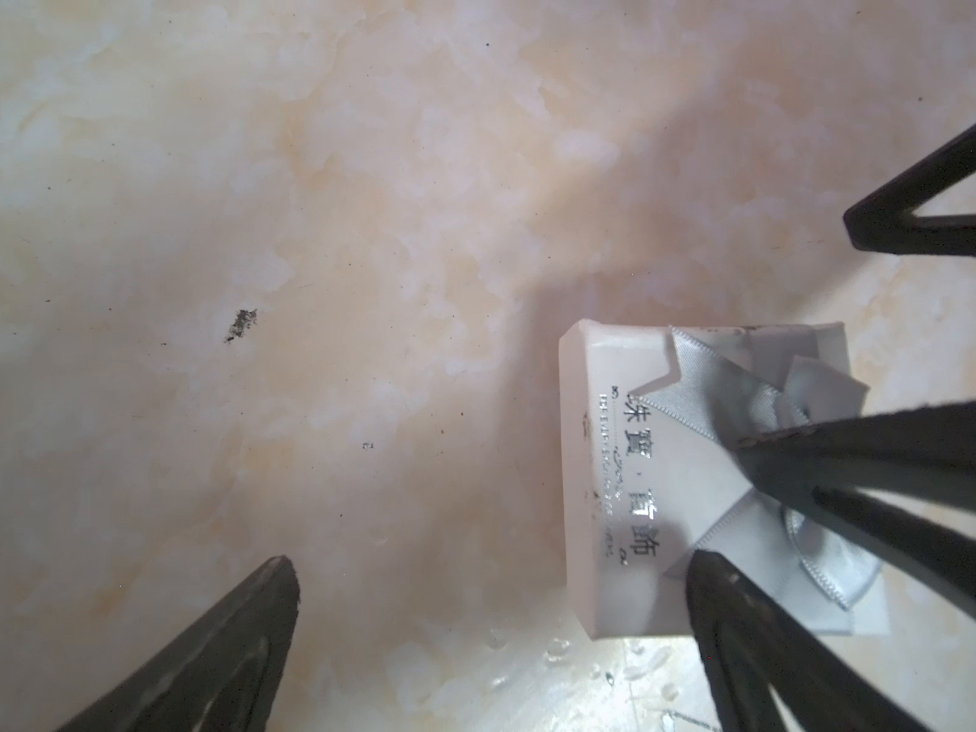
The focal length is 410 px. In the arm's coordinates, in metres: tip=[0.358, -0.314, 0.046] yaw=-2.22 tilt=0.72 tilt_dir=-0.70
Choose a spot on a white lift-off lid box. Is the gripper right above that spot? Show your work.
White lift-off lid box: at (618, 362)
Going straight down, the gripper lands at: (482, 548)
Error right in the picture ~ 0.035 m
Error up in the picture ~ 0.049 m
Picture right, in the arm's axes = (cos(yaw), sin(yaw)) = (cos(-2.22), sin(-2.22)) = (-0.605, -0.797)
Picture up, in the arm's axes = (-sin(yaw), cos(yaw)) = (0.797, -0.605)
Move = error right * picture right + error up * picture up = 0.035 * (-0.605, -0.797) + 0.049 * (0.797, -0.605) = (0.018, -0.058) m
Target = tip + move = (0.358, -0.314) + (0.018, -0.058) = (0.376, -0.372) m
Length of the move = sqrt(0.018**2 + (-0.058)**2) = 0.061 m
Lined up (within 0.02 m)? 0.061 >= 0.02, so no
